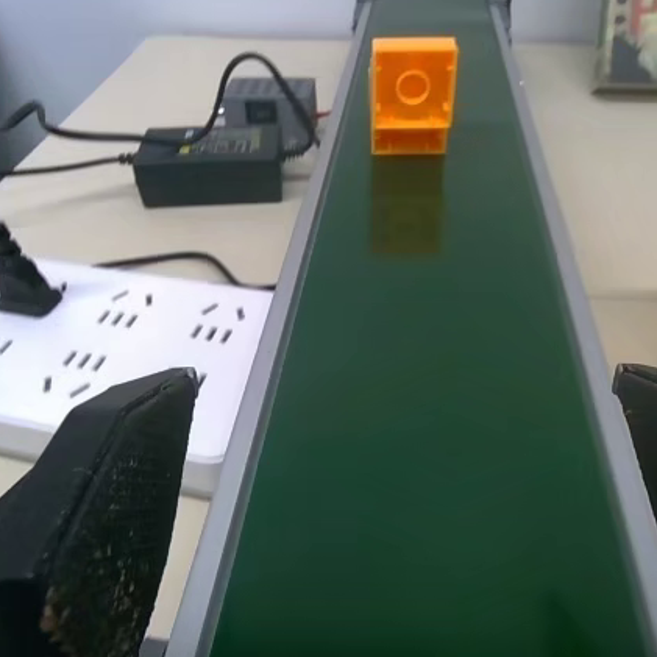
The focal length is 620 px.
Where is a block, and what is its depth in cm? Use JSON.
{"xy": [415, 94], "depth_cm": 23.7}
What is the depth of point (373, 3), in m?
0.465
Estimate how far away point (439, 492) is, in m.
0.136
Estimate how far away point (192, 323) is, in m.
0.255
